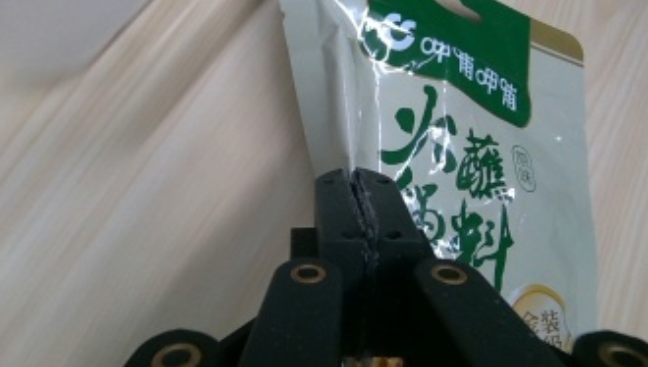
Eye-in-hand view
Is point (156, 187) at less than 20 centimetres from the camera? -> yes
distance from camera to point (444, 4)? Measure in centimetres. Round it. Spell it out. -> thirteen centimetres
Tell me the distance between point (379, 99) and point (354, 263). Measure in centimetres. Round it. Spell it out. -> five centimetres
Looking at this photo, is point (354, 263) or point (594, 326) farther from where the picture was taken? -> point (594, 326)
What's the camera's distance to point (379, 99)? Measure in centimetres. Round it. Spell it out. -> eleven centimetres
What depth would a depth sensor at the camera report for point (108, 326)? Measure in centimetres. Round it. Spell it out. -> twelve centimetres
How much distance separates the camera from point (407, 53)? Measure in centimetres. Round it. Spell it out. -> twelve centimetres
